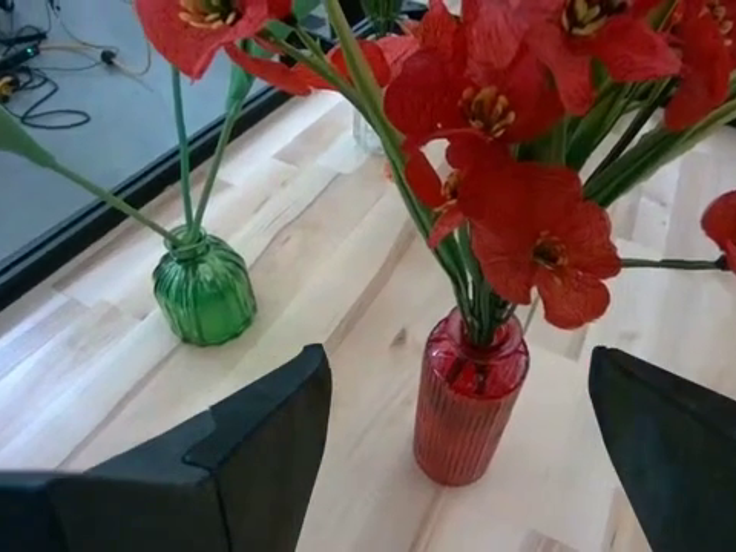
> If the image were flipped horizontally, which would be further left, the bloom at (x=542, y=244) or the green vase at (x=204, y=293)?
the bloom
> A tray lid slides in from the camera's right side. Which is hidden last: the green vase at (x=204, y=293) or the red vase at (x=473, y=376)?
the green vase
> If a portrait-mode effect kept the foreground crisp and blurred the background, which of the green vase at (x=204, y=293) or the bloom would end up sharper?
the bloom
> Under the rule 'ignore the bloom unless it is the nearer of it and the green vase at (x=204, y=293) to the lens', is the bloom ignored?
no
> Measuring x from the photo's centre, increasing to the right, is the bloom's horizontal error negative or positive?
positive
